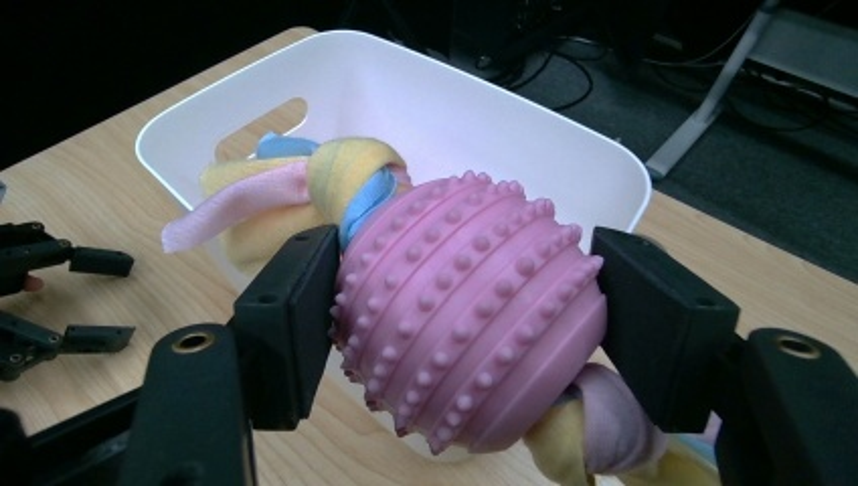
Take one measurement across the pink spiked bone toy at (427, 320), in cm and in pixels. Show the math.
Physical span ≈ 4.9 cm
Endpoints: (367, 398), (525, 197)
Span in the image = √((525 - 367)² + (398 - 197)²) = 256 px
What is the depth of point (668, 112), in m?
1.546
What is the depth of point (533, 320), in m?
0.075
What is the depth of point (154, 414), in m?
0.051
